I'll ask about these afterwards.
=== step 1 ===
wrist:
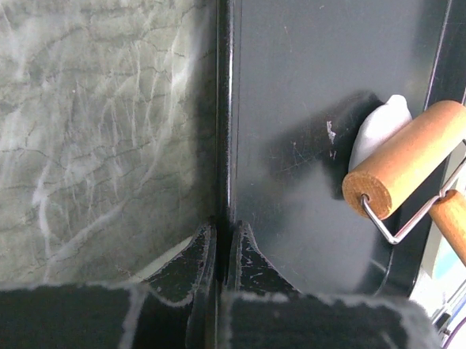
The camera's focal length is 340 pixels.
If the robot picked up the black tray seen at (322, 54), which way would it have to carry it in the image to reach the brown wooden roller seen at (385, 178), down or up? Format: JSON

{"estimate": "down"}

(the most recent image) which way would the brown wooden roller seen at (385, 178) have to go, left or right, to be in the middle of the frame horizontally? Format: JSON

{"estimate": "left"}

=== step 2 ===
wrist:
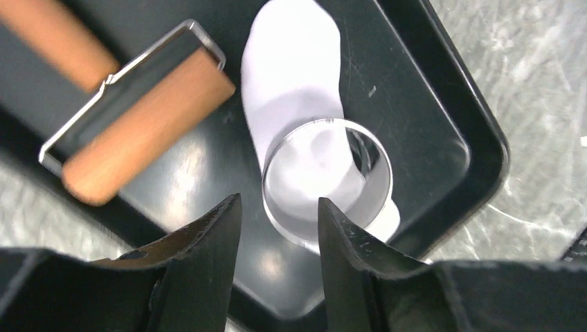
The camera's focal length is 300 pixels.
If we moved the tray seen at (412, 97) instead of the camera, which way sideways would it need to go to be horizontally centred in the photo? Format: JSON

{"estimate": "left"}

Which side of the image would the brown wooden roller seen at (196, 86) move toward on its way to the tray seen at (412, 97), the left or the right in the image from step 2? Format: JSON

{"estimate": "right"}

